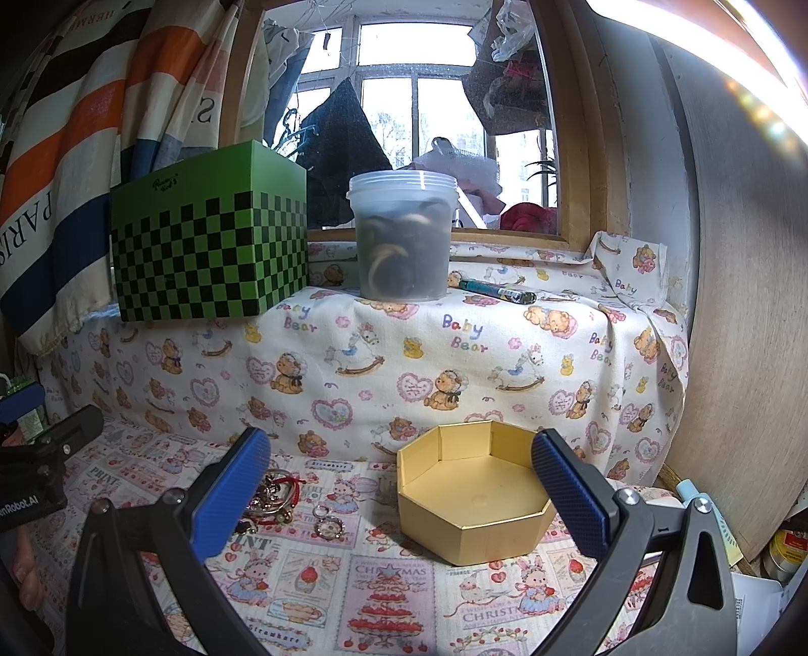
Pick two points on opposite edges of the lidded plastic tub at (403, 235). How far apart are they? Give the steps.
True size ≈ 7.8 cm
Opposite edges: (356, 236), (451, 236)
Size in pixels = 451 - 356 = 95 px
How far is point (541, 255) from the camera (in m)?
0.322
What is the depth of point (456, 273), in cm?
32.2
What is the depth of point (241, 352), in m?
0.241
